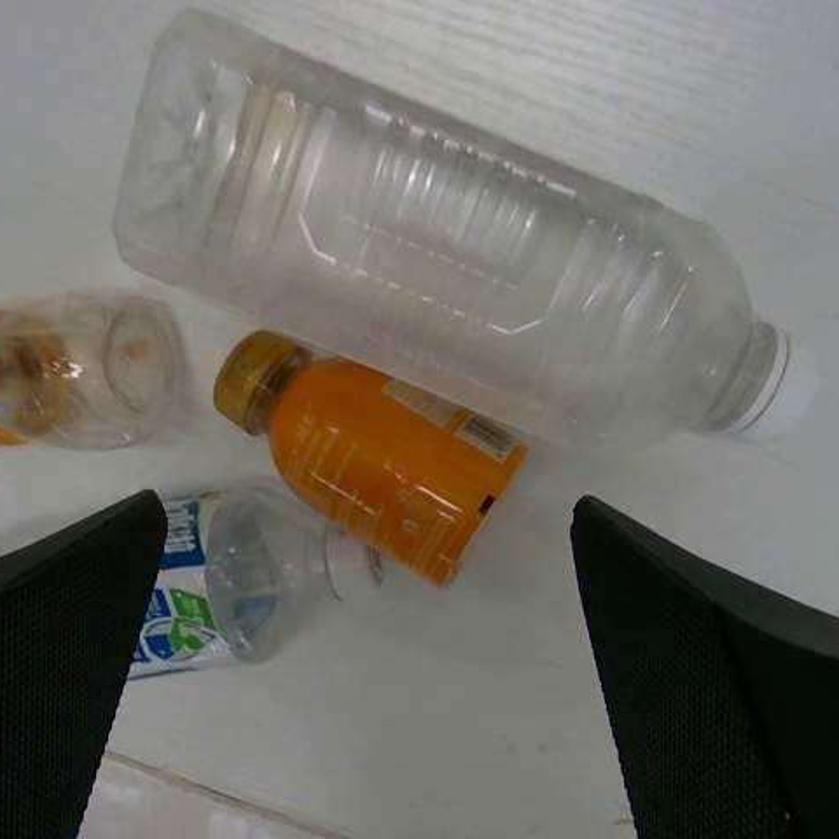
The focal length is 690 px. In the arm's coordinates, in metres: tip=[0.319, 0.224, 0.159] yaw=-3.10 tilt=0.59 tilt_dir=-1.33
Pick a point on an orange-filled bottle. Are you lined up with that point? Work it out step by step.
Orange-filled bottle: at (408, 471)
Going straight down, the gripper lands at: (415, 389)
Offset right in the image: about 0.000 m
Offset up in the image: about -0.024 m
Image right, in the arm's axes = (cos(yaw), sin(yaw)) = (cos(-3.10), sin(-3.10)) = (-0.999, -0.042)
Image up, in the arm's axes = (-sin(yaw), cos(yaw)) = (0.042, -0.999)
Move = offset right * image right + offset up * image up = 0.000 * (-0.999, -0.042) + (-0.024) * (0.042, -0.999) = (-0.001, 0.024) m
Goal = tip + move = (0.319, 0.224) + (-0.001, 0.024) = (0.318, 0.248) m
Length of the move = sqrt((-0.001)^2 + 0.024^2) = 0.024 m
Lined up (within 0.02 m)? 0.024 >= 0.02, so no
